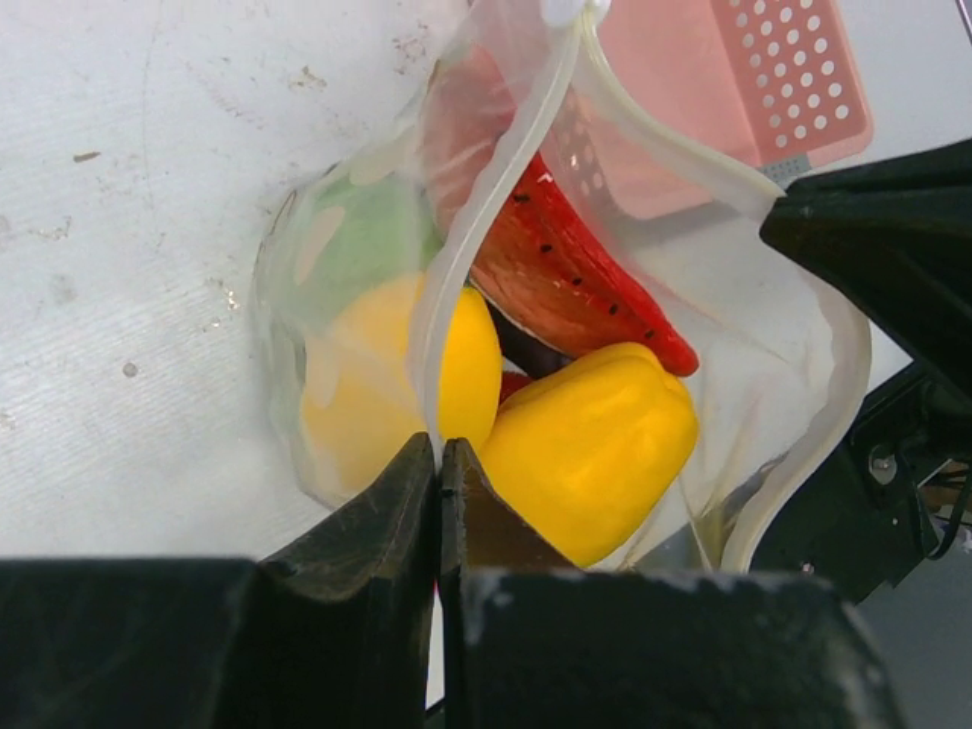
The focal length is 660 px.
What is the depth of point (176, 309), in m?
0.337
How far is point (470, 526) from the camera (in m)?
0.091
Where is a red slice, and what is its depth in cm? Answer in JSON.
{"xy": [547, 274], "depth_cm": 25.0}
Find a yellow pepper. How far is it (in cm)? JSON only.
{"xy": [588, 448], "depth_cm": 22.7}
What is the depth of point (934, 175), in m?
0.158
